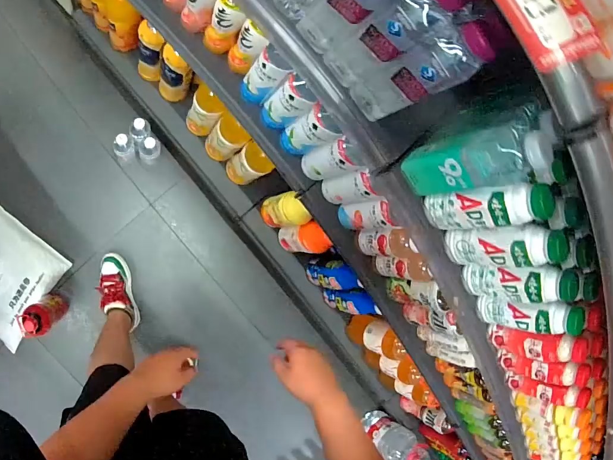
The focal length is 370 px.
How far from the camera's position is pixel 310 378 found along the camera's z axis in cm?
48.5

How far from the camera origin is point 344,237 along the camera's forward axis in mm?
819

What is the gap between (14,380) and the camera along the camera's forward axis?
3.138 ft

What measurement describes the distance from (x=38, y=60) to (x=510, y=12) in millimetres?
1401

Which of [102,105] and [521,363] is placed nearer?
[521,363]

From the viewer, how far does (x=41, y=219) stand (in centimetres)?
95.3

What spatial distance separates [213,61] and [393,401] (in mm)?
1319

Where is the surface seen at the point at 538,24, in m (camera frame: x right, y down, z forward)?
(0.183, -0.159, 0.207)

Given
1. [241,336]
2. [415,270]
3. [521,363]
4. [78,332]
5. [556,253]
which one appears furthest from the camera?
[241,336]

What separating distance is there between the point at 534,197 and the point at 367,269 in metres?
0.508

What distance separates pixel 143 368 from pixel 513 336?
23.08 inches

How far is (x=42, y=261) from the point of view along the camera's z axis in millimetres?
917

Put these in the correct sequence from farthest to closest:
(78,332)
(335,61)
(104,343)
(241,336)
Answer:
(241,336) > (78,332) > (104,343) > (335,61)

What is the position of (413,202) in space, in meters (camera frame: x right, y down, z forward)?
(0.158, -0.041, 0.522)

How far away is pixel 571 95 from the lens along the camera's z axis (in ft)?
0.736

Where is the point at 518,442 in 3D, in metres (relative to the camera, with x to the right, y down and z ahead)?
(0.552, 0.494, 0.685)

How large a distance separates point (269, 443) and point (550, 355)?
1.222 metres

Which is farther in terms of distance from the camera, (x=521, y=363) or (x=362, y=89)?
(x=521, y=363)

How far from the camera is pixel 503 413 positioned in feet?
2.181

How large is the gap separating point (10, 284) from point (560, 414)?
4.819 feet

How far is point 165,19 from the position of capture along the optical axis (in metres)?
0.654

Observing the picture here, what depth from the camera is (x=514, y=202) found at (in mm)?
383
